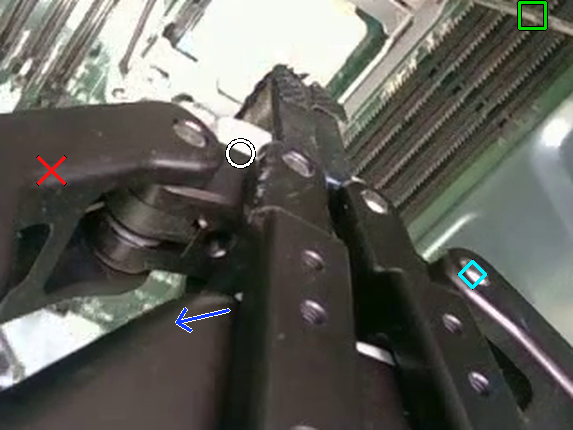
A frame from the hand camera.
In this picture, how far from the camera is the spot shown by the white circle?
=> I'd estimate 12cm.
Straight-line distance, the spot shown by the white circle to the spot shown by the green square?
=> Somewhere around 13cm.
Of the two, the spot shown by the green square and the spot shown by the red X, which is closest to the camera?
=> I'd say the spot shown by the red X.
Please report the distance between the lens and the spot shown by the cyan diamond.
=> 12cm from the camera.
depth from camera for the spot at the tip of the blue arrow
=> Approximately 8cm.
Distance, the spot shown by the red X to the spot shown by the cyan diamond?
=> Just about 7cm.
